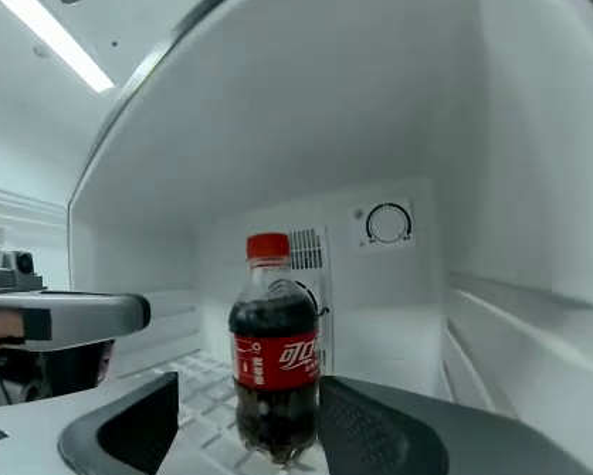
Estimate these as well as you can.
Prompt: Do you have the dial in sight? Return a boolean.
Response: true

Prompt: How far does the point at [153, 179] lie from the point of view of this shot in cm? Round it. Answer in a sentence.
Response: Looking through the camera, the point at [153, 179] is about 17 centimetres away.

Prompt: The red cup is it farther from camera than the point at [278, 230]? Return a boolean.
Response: I don't see any red cup in this image.

Prompt: Which is nearer to the camera, would you say: the point at [427, 294] or the drink? Answer in a sentence.
Response: The nearer to the camera, of the point at [427, 294] and the drink, is the drink.

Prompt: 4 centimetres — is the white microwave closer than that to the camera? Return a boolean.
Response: There isn't a white microwave in this view.

